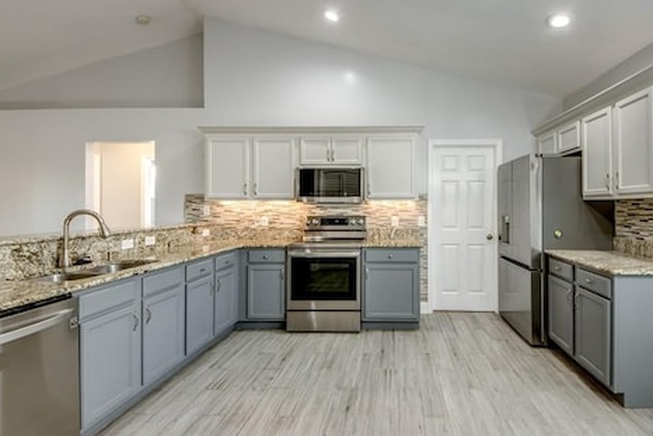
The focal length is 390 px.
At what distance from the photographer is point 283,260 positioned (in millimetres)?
4208

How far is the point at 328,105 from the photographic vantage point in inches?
187

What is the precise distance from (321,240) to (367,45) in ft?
7.62

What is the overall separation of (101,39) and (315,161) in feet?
10.4

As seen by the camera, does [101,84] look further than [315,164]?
Yes

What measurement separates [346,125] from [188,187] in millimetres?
2148

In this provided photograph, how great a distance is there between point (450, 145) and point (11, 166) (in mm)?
5548

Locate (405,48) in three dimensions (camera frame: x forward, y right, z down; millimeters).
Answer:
(4095, 889, -1884)

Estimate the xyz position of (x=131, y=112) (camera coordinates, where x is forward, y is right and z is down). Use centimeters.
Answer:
(521, -245, -136)

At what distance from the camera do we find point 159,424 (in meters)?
2.57

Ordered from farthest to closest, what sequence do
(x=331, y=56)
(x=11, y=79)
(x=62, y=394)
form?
(x=11, y=79)
(x=331, y=56)
(x=62, y=394)

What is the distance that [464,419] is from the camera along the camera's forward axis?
2.37 m

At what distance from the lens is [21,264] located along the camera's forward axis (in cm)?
253

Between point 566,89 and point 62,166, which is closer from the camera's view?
point 566,89

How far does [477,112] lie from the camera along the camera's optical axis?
4.49 metres

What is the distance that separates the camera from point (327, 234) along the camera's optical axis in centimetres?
457

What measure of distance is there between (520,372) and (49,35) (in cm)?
607

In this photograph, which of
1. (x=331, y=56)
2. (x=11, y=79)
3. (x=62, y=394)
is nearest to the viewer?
(x=62, y=394)

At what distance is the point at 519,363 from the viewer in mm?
3118

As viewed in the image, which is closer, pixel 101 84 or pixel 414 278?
pixel 414 278

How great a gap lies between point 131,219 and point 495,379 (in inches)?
253

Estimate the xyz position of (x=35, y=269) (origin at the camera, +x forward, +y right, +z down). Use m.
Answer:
(2.61, -1.74, 0.30)

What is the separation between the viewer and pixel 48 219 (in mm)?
5401
